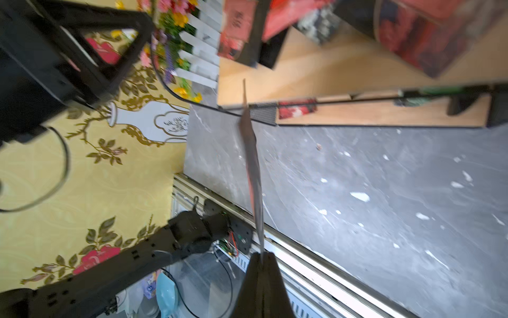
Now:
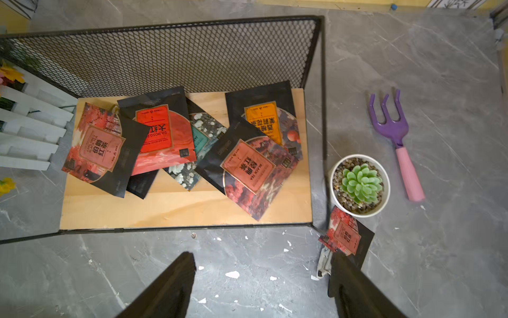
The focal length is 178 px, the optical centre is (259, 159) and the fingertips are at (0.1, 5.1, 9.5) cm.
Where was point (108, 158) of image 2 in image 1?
[244, 28]
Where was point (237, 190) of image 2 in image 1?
[400, 26]
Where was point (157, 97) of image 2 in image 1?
out of view
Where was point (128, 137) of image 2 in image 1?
out of view
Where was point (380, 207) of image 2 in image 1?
out of view
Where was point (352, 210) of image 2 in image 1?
out of view
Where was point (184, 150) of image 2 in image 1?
out of view
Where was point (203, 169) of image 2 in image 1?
[346, 7]
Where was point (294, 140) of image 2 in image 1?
out of view
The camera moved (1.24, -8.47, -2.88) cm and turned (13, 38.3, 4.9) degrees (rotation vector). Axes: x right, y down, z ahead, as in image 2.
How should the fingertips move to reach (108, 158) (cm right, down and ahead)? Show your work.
In image 1: (244, 28)
Lens distortion: small, but non-square pixels can throw off triangulation
Depth by eye ~ 19.9 cm
Right of the camera = (x - centre x) * depth / focal length = (108 - 259) * 19.9 / 178 = -16.9 cm
Down from the camera = (y - centre y) * depth / focal length = (158 - 159) * 19.9 / 178 = -0.1 cm
From the fingertips = (right, down, depth) - fingertips = (-16.9, -0.1, 19.9) - (0.1, 5.1, 9.5) = (-17.0, -5.2, 10.4) cm
Between the fingers? no
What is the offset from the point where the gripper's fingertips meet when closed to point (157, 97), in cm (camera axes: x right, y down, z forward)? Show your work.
In image 1: out of view, so can't triangulate
Depth by eye ~ 21.2 cm
Right of the camera ~ -12.2 cm
Down from the camera ~ -7.0 cm
From the fingertips = (right, down, depth) - fingertips = (-12.2, -7.0, 21.2) - (0.1, 5.1, 9.5) = (-12.3, -12.1, 11.7) cm
Between the fingers? no
